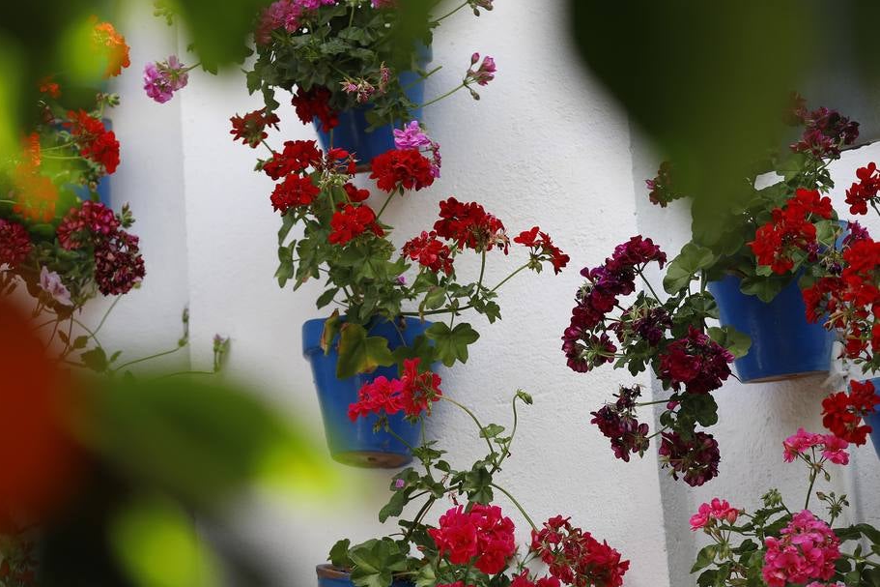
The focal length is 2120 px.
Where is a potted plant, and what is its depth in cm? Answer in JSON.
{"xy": [382, 274], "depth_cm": 230.9}
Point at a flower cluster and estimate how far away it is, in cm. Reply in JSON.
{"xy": [649, 348], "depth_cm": 213.0}
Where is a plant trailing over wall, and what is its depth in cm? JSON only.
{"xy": [482, 563], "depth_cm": 213.4}
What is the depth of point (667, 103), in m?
0.760
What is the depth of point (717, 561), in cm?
211.6
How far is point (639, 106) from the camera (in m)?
0.761
